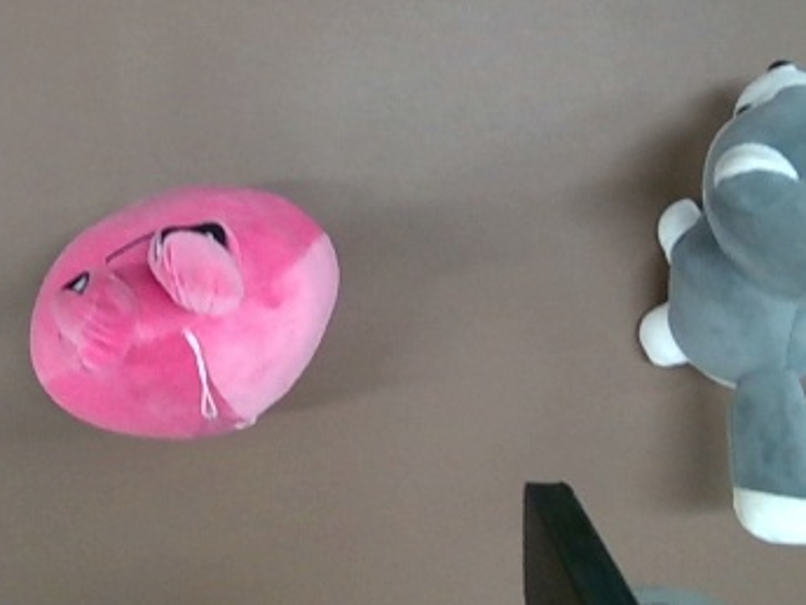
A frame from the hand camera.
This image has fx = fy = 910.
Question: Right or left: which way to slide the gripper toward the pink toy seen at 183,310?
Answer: left

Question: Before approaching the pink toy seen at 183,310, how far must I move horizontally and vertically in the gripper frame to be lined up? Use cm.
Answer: left 5.6 cm, down 4.8 cm

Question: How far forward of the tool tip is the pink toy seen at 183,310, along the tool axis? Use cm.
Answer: 30.6 cm

